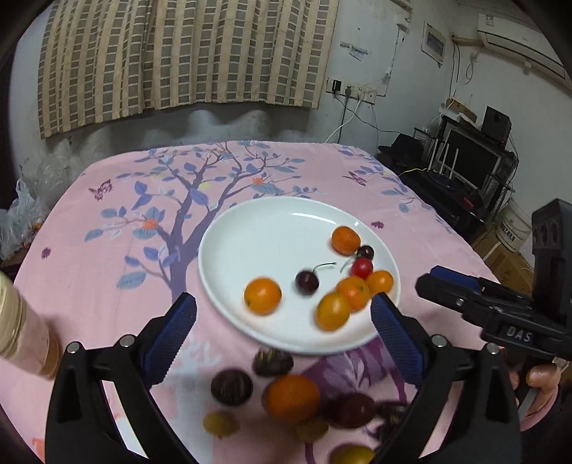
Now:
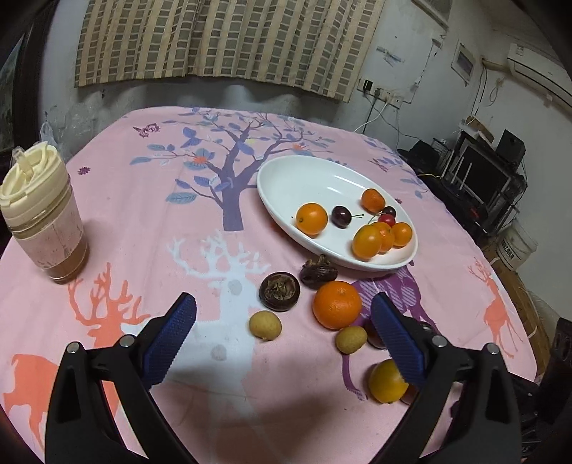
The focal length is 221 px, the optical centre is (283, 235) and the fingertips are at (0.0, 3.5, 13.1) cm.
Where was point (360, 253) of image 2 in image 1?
[326, 326]
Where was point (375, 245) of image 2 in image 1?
[343, 314]
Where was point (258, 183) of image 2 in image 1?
[200, 258]
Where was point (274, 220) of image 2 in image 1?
[217, 309]
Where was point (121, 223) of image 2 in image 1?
[81, 317]
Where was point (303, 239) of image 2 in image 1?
[249, 333]
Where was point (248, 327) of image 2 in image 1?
[204, 425]
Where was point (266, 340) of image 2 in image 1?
[223, 435]
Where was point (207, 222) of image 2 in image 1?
[156, 309]
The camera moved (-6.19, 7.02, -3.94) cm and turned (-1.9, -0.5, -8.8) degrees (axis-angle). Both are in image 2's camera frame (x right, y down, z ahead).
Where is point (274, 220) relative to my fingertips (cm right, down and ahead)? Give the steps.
Same point in image 1: (217, 309)
Lens distortion: small
With the camera's turn undone = (217, 309) rotated by (1.9, 0.5, 8.8) degrees = (210, 290)
Shift in y = 290 - 220 = 70 px
Pixels from centre = 290 - 235 = 55 px
Depth = (focal length · move down - pixels from centre · move ahead) / shift = (221 · 7.02 - 55 · (-3.94)) / 70 = (1551.42 - (-216.7)) / 70 = 1768.12 / 70 = 25.3 cm
Right of the camera = (x - centre x) · depth / focal length = (274 - 283) · 25.3 / 221 = -1.0 cm
Down from the camera = (y - centre y) · depth / focal length = (220 - 235) · 25.3 / 221 = -1.7 cm
Offset = (right, down, depth) - fingertips = (-1.0, -1.7, 25.3) - (0.0, 3.5, 13.1) = (-1.0, -5.2, 12.2) cm
Would the fingertips close on that exact spot? no
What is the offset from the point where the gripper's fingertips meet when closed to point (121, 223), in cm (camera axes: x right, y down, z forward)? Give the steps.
Same point in image 1: (81, 317)
Lens distortion: too large to triangulate
Estimated depth ≈ 20.9 cm
Right of the camera ≈ -19.1 cm
Down from the camera ≈ -1.4 cm
Offset = (right, down, depth) - fingertips = (-19.1, -1.4, 20.9) - (0.0, 3.5, 13.1) = (-19.1, -4.9, 7.8) cm
Would the fingertips close on that exact spot? no
